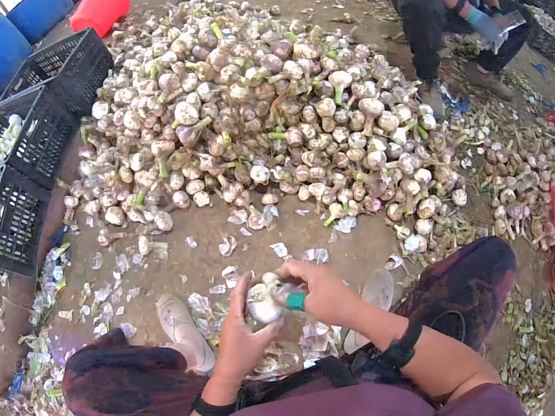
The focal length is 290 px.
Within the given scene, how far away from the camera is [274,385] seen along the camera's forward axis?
357 millimetres

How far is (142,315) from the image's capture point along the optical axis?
0.694 m

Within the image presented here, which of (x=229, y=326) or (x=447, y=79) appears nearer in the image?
(x=229, y=326)

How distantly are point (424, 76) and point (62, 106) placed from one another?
1316 mm

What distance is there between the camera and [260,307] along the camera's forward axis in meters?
0.365

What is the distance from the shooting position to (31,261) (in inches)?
25.19

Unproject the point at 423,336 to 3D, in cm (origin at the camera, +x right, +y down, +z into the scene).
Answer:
(18.6, 15.2, 29.3)

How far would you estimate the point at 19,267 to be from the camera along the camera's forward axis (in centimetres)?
60.7

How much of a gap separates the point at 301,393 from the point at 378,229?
1.917 feet

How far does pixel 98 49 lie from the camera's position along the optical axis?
813mm

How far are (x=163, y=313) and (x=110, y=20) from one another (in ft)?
4.620

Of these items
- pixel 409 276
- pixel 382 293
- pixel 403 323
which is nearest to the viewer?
pixel 403 323

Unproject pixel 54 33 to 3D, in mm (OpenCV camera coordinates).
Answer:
(-1448, -1245, 1225)

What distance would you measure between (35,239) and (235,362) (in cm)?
77.8

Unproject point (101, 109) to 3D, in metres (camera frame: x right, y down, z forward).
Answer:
(-0.556, -0.333, 0.760)

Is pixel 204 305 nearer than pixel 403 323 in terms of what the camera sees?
No

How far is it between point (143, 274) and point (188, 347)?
290mm

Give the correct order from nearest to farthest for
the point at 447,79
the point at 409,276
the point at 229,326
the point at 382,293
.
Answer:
the point at 229,326 → the point at 382,293 → the point at 409,276 → the point at 447,79

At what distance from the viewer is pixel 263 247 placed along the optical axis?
2.588 feet

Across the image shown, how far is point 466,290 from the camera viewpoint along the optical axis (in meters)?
0.375

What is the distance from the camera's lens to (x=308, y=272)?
1.169ft

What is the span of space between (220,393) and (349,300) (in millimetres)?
199

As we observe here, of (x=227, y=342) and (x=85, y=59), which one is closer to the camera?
(x=227, y=342)
